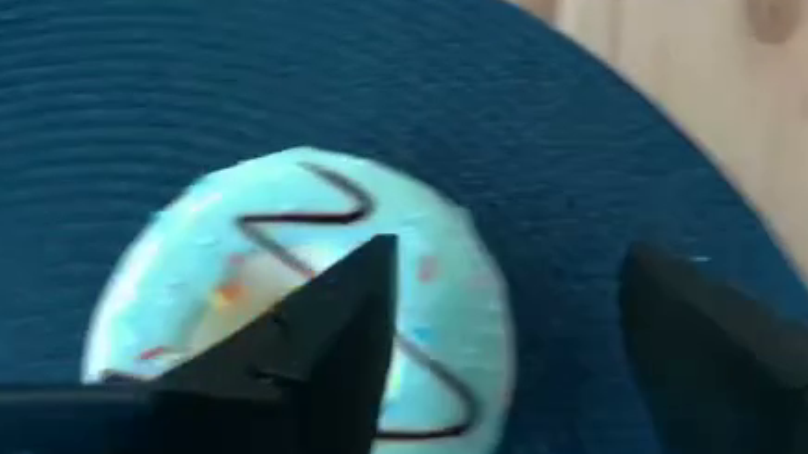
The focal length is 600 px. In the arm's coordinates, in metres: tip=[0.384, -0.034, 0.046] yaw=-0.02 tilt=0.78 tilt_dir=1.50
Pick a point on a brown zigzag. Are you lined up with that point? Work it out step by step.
Brown zigzag: at (308, 217)
Where the gripper would land if lowered vertically: (511, 285)
Offset right in the image ~ -0.040 m
Offset up in the image ~ 0.011 m
Image right, in the arm's axes = (cos(yaw), sin(yaw)) = (cos(-0.02), sin(-0.02)) = (1.000, -0.020)
Image up, in the arm's axes = (-sin(yaw), cos(yaw)) = (0.020, 1.000)
Move = offset right * image right + offset up * image up = -0.040 * (1.000, -0.020) + 0.011 * (0.020, 1.000) = (-0.040, 0.012) m
Goal = tip + move = (0.384, -0.034) + (-0.040, 0.012) = (0.344, -0.022) m
Distance to move = sqrt((-0.040)**2 + 0.012**2) = 0.042 m
Lined up (within 0.02 m)? 0.042 >= 0.02, so no
